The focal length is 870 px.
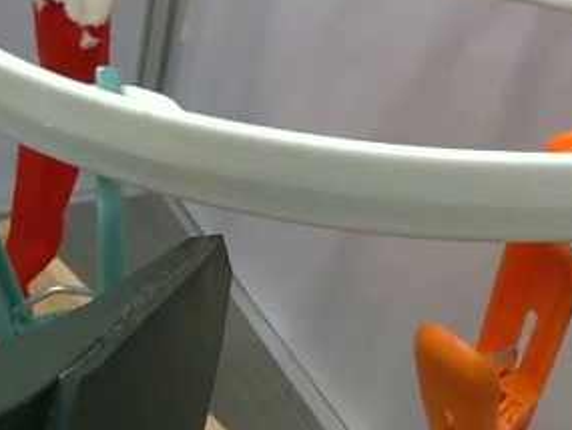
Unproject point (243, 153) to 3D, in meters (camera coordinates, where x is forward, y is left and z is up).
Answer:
(0.128, 0.006, 0.009)

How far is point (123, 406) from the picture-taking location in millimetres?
104

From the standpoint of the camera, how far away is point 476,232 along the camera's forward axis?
0.414 feet

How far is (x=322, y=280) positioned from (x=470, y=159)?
22.66 inches

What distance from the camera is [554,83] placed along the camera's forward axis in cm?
47.0

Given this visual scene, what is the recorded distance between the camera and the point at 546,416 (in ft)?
1.676

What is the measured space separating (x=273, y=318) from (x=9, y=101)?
627 mm

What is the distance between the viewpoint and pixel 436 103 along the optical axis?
1.833 feet

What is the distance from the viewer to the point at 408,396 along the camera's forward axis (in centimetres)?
62.2

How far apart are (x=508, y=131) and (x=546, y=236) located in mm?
394

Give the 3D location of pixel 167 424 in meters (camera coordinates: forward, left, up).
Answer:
(0.122, 0.015, -0.028)

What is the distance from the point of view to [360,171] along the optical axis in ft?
0.407

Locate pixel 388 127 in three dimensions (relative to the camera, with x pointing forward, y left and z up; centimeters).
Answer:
(60.3, -7.3, 6.1)

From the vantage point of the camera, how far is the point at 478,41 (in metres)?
0.518

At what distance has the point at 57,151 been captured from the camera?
14.4 centimetres

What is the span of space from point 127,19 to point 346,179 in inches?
30.11
